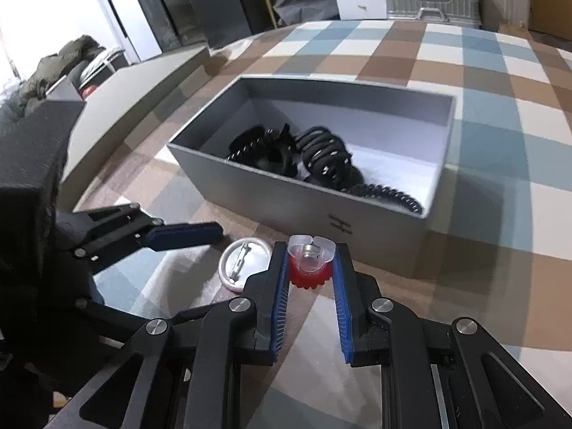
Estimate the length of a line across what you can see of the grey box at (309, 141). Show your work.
Actual size ≈ 11.5 cm
Opposite edges: (285, 233), (326, 79)
Size in the image = √((326 - 285)² + (233 - 79)²) = 159 px
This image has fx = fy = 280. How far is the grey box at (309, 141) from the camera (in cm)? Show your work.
Depth = focal length × actual size / size in the image = 280 × 11.5 / 159 = 20.3 cm
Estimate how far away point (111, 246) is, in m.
0.134
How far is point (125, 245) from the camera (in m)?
0.143
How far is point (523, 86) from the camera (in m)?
0.249
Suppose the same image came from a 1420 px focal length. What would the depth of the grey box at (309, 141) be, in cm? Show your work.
Depth = focal length × actual size / size in the image = 1420 × 11.5 / 159 = 102.7 cm
